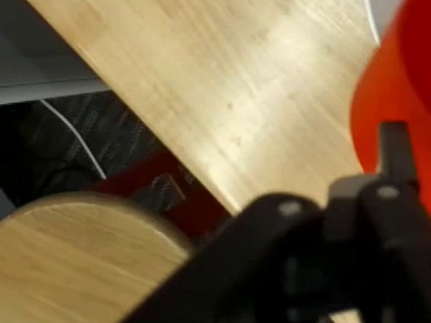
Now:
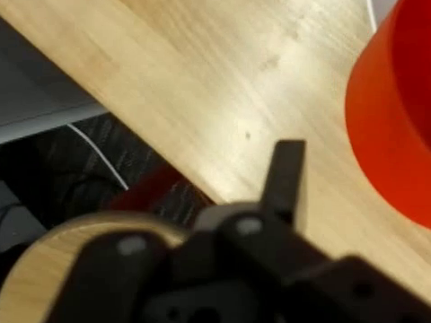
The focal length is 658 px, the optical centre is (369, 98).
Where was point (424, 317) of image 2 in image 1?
on the gripper
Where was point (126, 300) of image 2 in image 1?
on the gripper
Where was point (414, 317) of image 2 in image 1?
on the gripper
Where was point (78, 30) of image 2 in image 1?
out of view
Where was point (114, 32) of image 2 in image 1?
out of view
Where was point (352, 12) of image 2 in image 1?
out of view
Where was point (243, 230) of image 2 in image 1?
on the gripper
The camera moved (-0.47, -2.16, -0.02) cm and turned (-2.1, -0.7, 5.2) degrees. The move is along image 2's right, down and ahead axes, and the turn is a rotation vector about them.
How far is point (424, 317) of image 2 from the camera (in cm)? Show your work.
Match in image 1: it moves with the camera, so can't triangulate
Depth by eye ~ 8.6 cm
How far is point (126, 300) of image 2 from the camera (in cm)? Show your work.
Match in image 1: it moves with the camera, so can't triangulate
Depth by eye ~ 9.4 cm
